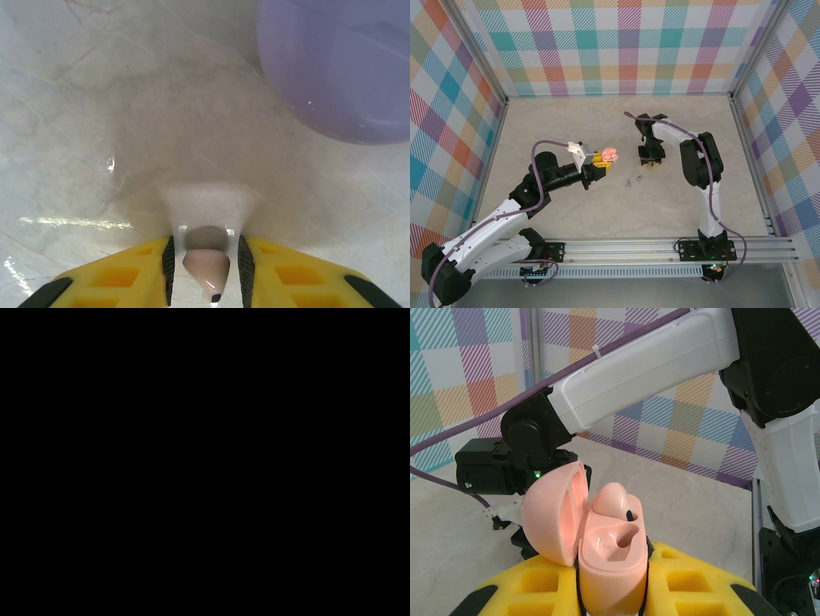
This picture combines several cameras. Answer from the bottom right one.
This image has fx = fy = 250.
Q1. Tell me which of pixel x=420, y=360 and the pale pink charging case at pixel x=607, y=577 sits nearer to the lens. Format: JSON
A1. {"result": "pale pink charging case at pixel x=607, y=577"}

Q2. Between pixel x=674, y=414 and pixel x=768, y=339, which is nearer the lens? Format: JSON
A2. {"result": "pixel x=768, y=339"}

Q3. Please report how much more distance separates the camera from pixel x=444, y=494 than from pixel x=544, y=535. (Unit: centimetres) Format: JSON
A3. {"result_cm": 46.3}

